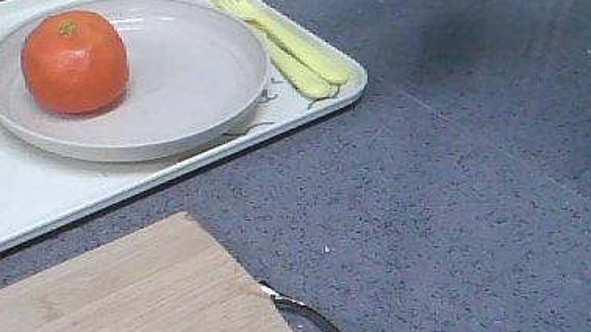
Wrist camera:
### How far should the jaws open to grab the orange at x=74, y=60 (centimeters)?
6.8 centimetres

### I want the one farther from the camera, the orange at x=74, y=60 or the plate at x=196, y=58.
The plate

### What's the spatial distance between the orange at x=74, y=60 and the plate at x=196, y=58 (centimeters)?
12.4 centimetres

